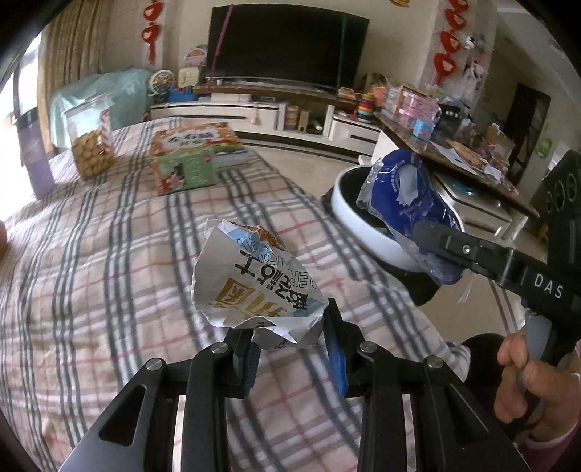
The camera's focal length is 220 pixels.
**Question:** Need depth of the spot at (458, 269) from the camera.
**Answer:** 12.4 cm

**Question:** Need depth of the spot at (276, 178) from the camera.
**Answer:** 29.6 cm

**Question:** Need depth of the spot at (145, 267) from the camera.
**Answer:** 18.0 cm

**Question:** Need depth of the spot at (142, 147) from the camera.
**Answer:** 35.8 cm

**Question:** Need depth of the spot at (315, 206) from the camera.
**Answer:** 26.0 cm

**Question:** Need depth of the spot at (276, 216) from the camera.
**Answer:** 24.0 cm

